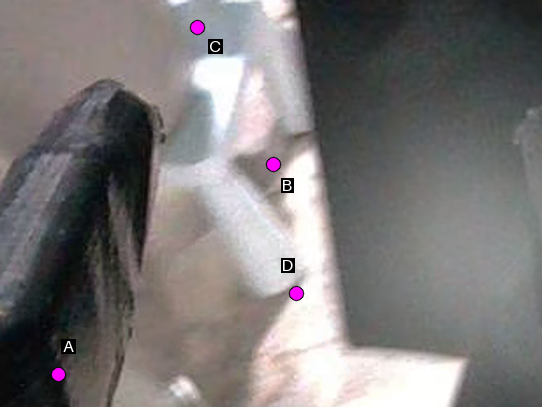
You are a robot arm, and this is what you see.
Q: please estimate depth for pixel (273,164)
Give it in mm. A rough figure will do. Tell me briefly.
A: Estimated at 1026 mm.
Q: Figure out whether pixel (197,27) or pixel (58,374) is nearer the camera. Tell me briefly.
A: Pixel (58,374), I think.
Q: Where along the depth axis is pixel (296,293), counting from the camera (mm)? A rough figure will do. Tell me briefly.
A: The camera is 935 mm from pixel (296,293).
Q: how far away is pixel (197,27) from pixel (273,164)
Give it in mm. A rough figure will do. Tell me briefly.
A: Roughly 268 mm in a straight line.
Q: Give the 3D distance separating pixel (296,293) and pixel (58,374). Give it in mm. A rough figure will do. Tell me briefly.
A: It's about 876 mm.
